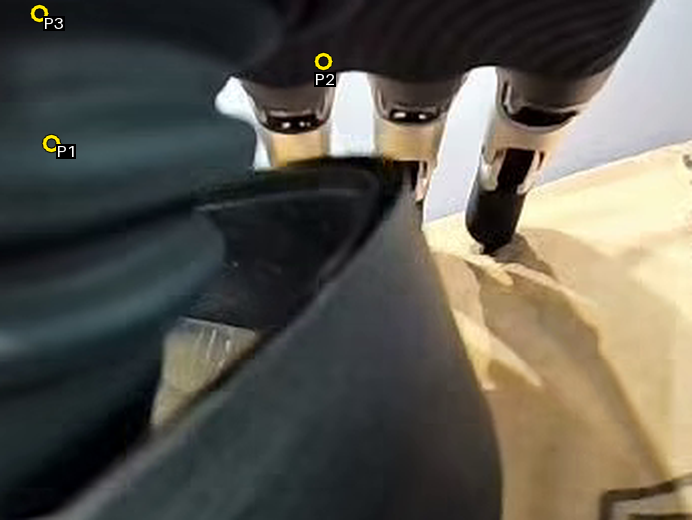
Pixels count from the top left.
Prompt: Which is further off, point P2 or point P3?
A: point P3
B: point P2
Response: B

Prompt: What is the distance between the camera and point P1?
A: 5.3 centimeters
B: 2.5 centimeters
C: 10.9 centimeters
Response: A

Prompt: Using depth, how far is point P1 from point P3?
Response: 0.9 centimeters

